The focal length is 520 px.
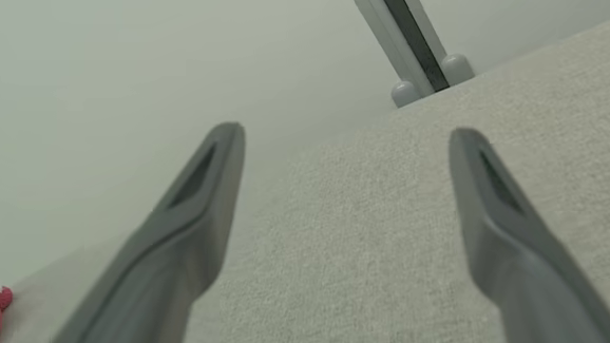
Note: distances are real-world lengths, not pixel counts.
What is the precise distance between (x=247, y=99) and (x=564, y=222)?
62.6cm

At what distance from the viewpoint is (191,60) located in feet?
2.569

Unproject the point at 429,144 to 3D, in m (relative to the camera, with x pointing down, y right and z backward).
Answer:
(-0.019, 0.087, -0.356)

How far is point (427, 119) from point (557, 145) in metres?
0.124

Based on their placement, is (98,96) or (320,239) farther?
(98,96)

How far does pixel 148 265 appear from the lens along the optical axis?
0.255 feet

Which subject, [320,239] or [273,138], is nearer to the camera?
[320,239]

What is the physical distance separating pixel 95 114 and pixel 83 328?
864 millimetres

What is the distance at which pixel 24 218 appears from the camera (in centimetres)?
103.6

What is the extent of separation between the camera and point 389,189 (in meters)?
0.338

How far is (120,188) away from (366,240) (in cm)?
73.8

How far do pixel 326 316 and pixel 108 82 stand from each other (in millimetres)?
669

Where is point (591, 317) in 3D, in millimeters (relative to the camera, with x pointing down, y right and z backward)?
(19, 36, -65)

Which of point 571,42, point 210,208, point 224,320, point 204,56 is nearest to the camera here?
point 210,208

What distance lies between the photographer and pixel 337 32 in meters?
0.720

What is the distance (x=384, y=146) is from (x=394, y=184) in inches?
2.35

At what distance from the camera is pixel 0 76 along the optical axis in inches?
33.57

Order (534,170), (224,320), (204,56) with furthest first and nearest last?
(204,56)
(224,320)
(534,170)

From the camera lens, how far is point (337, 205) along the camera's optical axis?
35.7 cm

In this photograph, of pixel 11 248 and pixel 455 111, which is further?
pixel 11 248

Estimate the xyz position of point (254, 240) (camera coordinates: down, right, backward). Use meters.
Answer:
(0.049, -0.035, -0.387)

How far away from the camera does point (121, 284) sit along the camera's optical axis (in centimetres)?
7.5

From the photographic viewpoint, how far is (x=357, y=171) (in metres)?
0.383
